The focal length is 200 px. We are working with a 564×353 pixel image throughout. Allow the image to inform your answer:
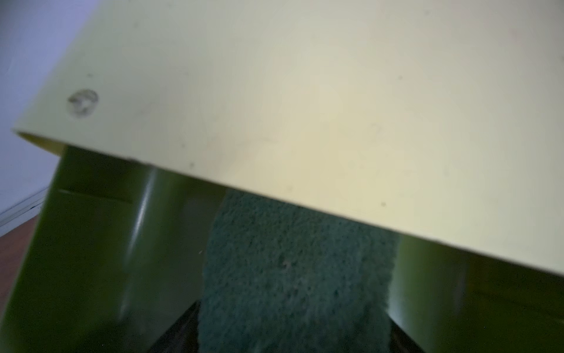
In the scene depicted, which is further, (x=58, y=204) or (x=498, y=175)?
(x=58, y=204)

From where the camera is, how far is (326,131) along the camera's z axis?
0.052 meters

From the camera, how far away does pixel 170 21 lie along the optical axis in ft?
0.205

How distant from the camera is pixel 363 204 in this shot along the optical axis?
48 mm

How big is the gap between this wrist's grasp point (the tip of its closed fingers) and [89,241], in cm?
9.8

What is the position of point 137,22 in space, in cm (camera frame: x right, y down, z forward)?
(-4.6, -5.0, 6.3)

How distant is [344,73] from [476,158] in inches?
1.58

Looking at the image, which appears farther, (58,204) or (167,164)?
(58,204)

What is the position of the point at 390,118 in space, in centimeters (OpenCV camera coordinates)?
(2.9, -1.8, 5.3)

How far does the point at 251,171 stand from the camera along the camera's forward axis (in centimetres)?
5.1

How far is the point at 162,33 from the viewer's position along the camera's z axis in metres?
0.061

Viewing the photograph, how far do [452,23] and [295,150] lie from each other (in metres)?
0.063

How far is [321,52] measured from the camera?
59mm

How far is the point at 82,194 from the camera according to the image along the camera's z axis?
0.291 feet

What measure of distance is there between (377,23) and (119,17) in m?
0.081

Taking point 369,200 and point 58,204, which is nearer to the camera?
point 369,200

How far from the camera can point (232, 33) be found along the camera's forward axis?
61 mm

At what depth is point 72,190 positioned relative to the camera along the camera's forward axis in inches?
3.36

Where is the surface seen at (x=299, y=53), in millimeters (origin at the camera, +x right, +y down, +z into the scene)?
(5, -38, 59)

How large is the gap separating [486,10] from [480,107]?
0.112 feet

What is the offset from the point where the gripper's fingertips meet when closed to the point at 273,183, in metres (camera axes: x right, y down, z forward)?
(-0.002, -0.052, -0.046)

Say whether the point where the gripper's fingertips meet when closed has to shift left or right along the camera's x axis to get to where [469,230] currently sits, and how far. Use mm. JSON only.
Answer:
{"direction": "right", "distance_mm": 44}

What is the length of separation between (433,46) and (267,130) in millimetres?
55
